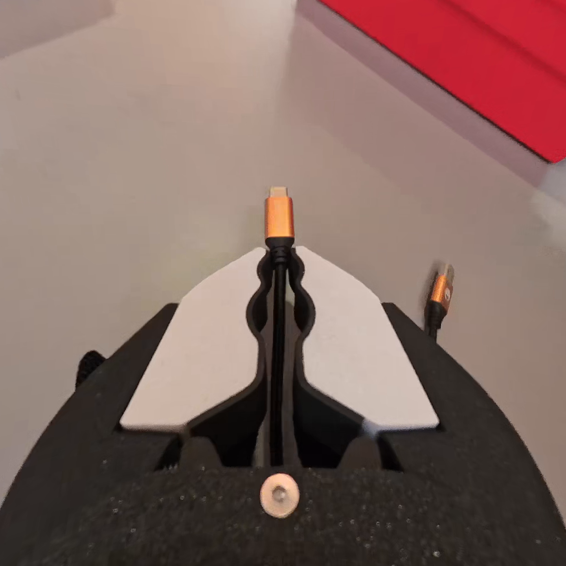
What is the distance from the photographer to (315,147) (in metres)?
0.21

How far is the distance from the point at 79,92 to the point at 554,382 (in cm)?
33.2

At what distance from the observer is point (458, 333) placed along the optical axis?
18.3 centimetres

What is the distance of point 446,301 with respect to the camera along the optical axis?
6.98 inches

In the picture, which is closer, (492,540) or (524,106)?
(492,540)

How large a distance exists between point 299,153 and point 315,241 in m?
0.07

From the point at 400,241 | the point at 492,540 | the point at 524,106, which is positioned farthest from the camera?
the point at 524,106

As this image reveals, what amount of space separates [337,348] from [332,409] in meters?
0.02

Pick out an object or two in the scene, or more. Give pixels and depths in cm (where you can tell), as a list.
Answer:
- grey table (112,163): 18.0 cm
- black cable (278,368)

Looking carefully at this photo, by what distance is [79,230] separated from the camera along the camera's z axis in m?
0.16

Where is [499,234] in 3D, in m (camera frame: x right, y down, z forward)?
(0.149, -0.034, 0.215)

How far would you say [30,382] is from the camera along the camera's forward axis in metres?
0.14

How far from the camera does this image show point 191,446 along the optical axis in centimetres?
6.0

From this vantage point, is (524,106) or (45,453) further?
(524,106)

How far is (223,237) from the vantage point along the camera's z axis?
177 mm

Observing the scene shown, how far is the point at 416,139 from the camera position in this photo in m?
0.23

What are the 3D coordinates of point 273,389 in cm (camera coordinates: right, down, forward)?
(-0.4, 4.2, 12.7)

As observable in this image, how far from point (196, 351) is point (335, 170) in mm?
169
